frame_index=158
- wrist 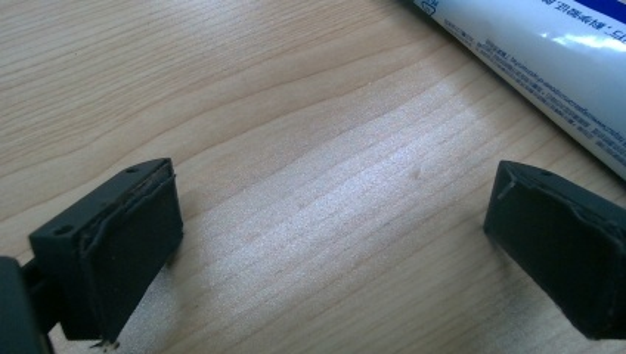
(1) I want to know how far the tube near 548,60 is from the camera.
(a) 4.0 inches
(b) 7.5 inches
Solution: a
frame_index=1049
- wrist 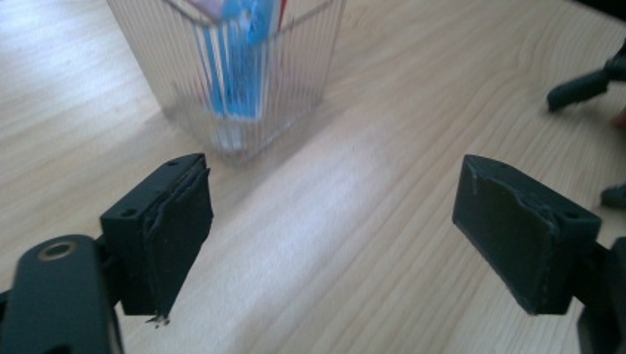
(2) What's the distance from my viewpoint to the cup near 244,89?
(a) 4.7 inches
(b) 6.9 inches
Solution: b
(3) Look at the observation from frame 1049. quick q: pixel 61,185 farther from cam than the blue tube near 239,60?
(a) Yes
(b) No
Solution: a
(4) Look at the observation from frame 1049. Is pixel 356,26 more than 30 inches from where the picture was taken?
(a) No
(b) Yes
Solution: a
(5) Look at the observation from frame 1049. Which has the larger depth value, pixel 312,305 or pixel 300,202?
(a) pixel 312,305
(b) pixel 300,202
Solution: b
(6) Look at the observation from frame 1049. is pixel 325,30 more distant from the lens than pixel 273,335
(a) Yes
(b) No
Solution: a
